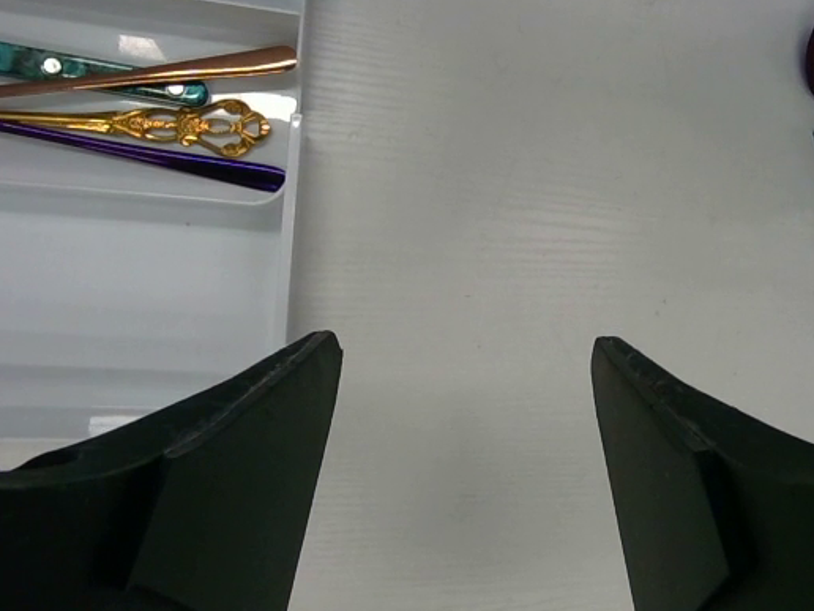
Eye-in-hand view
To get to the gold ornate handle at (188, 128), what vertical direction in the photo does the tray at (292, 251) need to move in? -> Up
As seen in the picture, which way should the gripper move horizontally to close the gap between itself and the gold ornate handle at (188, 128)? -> Left
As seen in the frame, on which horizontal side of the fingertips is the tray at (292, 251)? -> Left
